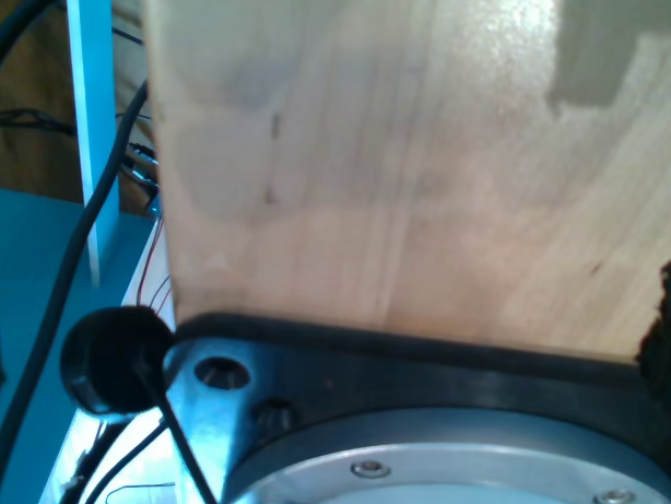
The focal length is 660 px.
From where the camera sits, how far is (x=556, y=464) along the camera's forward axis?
0.450 ft

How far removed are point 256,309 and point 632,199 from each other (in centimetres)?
7.2

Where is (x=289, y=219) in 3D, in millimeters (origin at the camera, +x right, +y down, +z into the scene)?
(-8, -6, 117)

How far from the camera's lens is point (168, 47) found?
97mm

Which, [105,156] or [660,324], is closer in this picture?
[660,324]

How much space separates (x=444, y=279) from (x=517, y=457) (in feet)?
0.14

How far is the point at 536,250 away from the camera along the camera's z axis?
0.12m

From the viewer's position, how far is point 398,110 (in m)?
0.10

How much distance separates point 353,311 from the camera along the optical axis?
13.2 cm

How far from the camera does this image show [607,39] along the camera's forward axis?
3.61 inches

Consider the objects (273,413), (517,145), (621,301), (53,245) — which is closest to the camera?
(517,145)

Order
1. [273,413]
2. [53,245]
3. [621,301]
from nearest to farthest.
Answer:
[621,301]
[273,413]
[53,245]

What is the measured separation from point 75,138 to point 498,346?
0.97 meters

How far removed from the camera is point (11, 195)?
43.38 inches

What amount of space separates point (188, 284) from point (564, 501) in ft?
0.31

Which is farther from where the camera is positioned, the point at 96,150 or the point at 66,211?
the point at 66,211

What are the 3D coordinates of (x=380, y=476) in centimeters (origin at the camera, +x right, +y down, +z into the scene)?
(1.0, 4.8, 14.4)

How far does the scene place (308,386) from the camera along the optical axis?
141 mm

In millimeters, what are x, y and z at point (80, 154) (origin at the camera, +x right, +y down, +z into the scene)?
(-384, -146, 1012)

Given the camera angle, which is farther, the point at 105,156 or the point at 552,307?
the point at 105,156

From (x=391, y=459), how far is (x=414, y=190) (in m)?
0.06

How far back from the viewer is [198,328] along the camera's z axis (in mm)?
136

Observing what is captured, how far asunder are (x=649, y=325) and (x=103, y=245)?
1018mm
